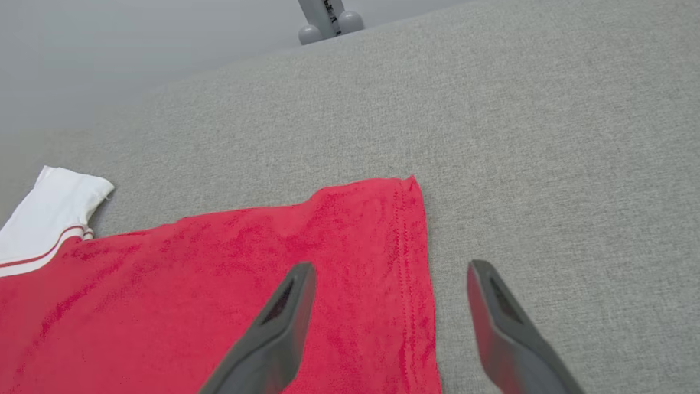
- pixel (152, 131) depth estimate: 38 centimetres
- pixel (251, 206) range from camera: 28 centimetres
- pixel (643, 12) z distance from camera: 29 centimetres
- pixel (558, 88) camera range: 26 centimetres
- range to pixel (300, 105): 33 centimetres
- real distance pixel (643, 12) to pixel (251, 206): 35 centimetres
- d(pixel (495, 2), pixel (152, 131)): 35 centimetres
